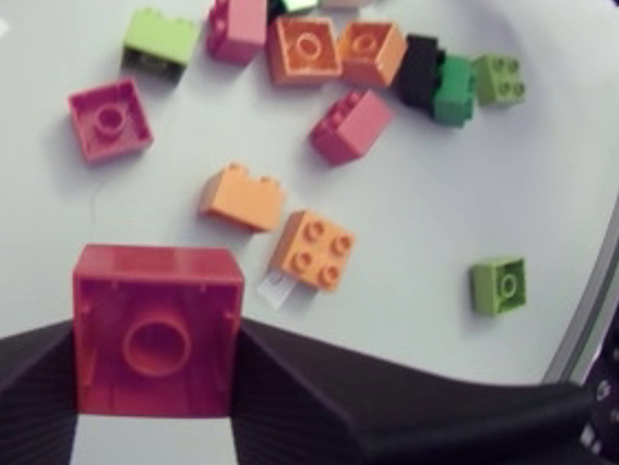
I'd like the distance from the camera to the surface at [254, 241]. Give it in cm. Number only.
25.0
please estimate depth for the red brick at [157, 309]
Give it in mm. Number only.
92
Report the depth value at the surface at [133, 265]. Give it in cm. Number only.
9.4
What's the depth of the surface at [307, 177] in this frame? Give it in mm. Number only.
263
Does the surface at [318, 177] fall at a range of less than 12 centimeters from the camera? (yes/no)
No
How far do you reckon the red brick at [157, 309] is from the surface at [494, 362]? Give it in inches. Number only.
11.2
